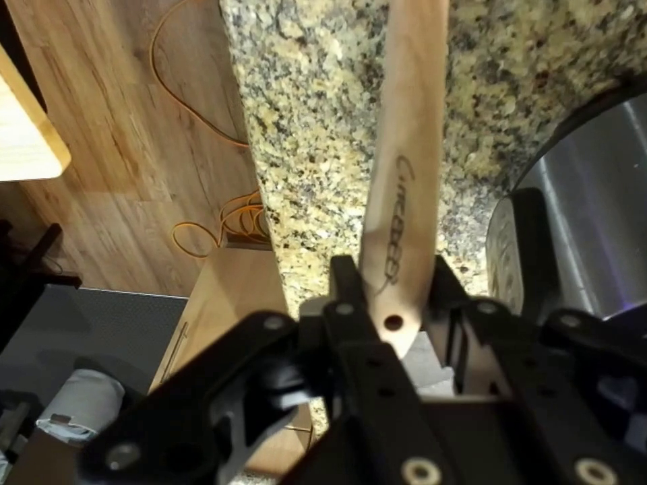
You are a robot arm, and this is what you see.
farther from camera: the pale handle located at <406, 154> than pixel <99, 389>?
nope
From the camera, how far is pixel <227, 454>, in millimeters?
96 mm
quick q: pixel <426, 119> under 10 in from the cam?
yep
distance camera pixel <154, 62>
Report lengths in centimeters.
136.9 cm
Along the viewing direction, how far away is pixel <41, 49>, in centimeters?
140.3 cm
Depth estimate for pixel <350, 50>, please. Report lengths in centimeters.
34.1 cm
